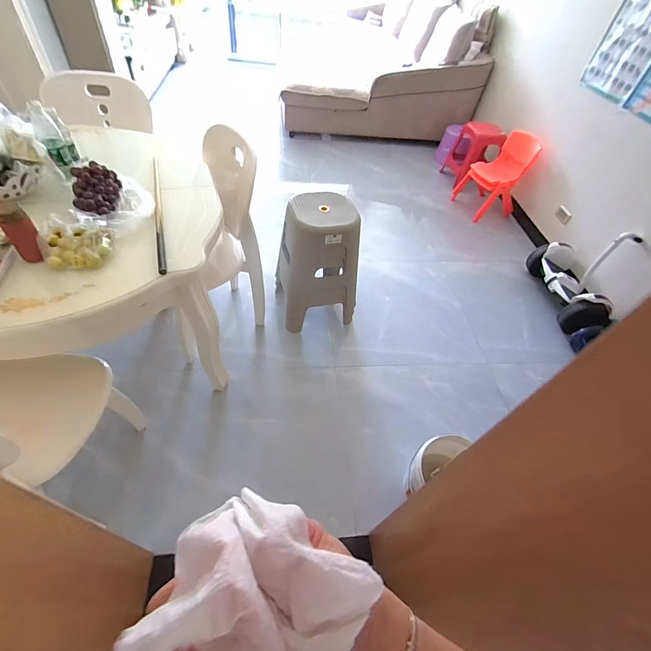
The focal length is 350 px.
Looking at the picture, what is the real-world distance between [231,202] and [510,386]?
1469mm

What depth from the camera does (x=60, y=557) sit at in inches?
24.56

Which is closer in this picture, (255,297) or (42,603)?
(42,603)

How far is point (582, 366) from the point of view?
412mm

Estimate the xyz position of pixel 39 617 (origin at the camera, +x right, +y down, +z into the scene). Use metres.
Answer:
(-0.466, 0.476, 0.570)

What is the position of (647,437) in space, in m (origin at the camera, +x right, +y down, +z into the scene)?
(0.329, 0.114, 0.357)

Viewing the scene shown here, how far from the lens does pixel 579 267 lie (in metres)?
2.347

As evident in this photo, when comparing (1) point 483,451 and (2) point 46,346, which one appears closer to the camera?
(1) point 483,451

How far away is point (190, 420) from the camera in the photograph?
1436 mm

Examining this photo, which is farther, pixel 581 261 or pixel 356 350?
pixel 581 261

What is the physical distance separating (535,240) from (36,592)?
2.941 metres

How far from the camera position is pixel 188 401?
147.1cm

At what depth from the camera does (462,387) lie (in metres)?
1.649

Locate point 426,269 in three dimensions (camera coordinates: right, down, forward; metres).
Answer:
(0.655, -0.364, 2.260)

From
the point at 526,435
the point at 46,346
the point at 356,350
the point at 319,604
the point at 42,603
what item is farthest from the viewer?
the point at 356,350

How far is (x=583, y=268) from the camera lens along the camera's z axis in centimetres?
228.9

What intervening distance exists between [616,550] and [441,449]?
824 millimetres

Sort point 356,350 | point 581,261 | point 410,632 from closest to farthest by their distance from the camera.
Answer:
point 410,632, point 356,350, point 581,261

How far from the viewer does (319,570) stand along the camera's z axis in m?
0.258

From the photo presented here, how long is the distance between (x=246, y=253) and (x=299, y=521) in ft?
4.215

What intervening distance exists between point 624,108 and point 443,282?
143.7 centimetres

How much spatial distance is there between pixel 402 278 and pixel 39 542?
201.8 cm

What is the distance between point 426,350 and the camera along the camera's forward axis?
1763 mm
